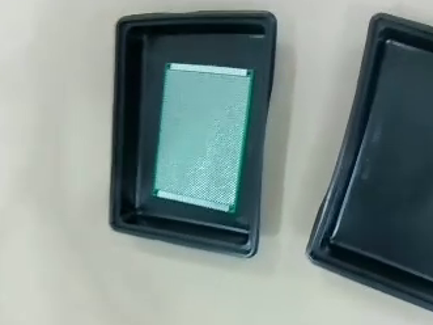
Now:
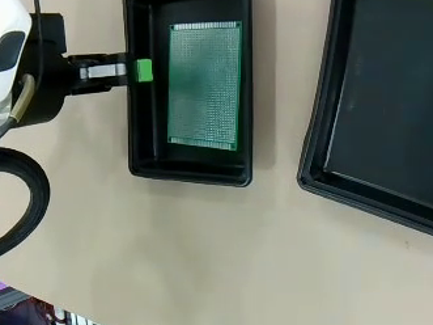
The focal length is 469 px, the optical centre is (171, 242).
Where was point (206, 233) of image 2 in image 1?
[192, 296]
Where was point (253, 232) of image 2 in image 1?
[246, 299]
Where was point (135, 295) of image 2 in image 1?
out of view
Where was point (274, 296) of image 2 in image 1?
out of view
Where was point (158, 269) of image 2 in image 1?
out of view
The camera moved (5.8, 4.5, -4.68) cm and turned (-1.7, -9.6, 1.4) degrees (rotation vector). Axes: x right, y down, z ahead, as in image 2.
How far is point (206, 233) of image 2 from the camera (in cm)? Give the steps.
In image 1: (192, 296)
Lens distortion: small
With the camera's turn undone = (192, 296) rotated by (1.7, 9.6, -1.4) degrees = (273, 281)
Disparity in x = 273 - 206 = 67 px
Pixels from centre = 273 - 171 = 102 px
Depth = (focal length * move right - pixels from centre * move ahead) / disparity = (469 * 5.8 - 102 * (-4.68)) / 67 = (2720.2 - (-477.36)) / 67 = 3197.56 / 67 = 47.7 cm
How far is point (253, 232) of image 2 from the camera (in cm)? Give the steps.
In image 1: (246, 299)
Lens distortion: small
With the camera's turn undone = (246, 299) rotated by (1.7, 9.6, -1.4) degrees = (331, 284)
Disparity in x = 331 - 253 = 78 px
Pixels from centre = 331 - 171 = 160 px
Depth = (focal length * move right - pixels from centre * move ahead) / disparity = (469 * 5.8 - 160 * (-4.68)) / 78 = (2720.2 - (-748.8)) / 78 = 3469 / 78 = 44.5 cm
